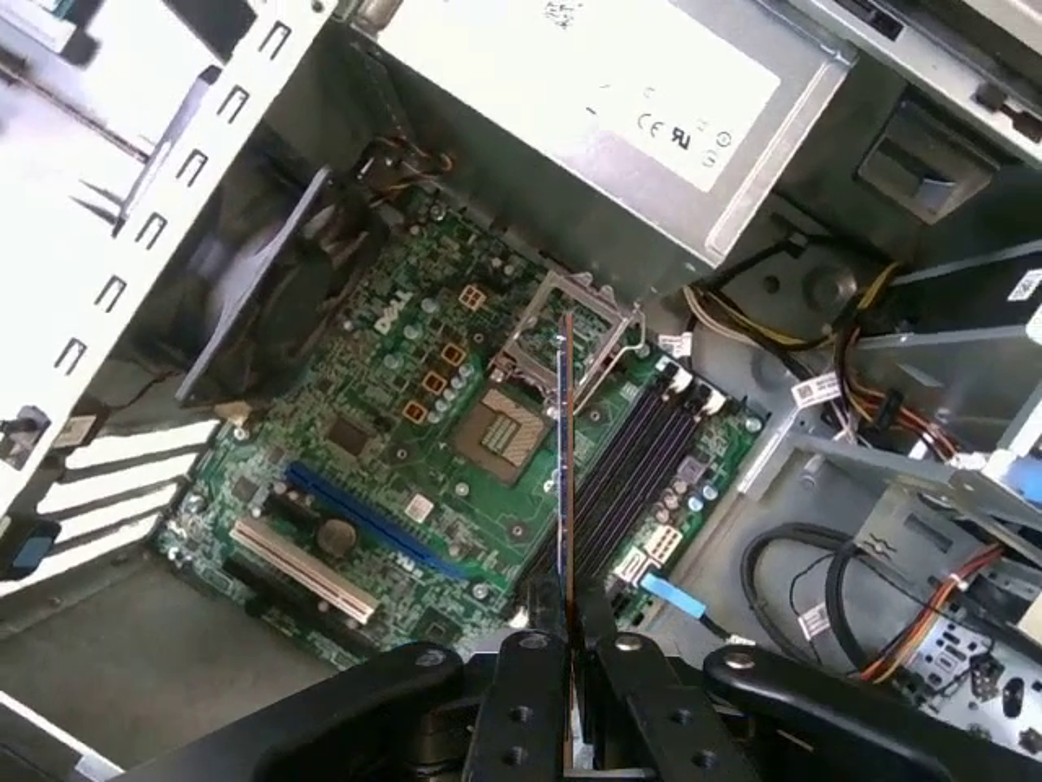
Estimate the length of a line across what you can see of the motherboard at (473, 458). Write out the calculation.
Real span ≈ 24.9 cm
Endpoints: (338, 665), (591, 280)
Span in pixels = √((591 - 338)² + (665 - 280)²) = 461 px
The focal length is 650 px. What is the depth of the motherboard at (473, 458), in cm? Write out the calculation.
Depth = focal length · real span / span in pixels = 650 · 24.9 / 461 = 35.1 cm
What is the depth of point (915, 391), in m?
0.308
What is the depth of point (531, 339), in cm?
34.7
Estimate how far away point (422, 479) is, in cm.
35.0
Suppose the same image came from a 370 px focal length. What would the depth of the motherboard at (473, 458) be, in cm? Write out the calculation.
Depth = focal length · real span / span in pixels = 370 · 24.9 / 461 = 20.0 cm
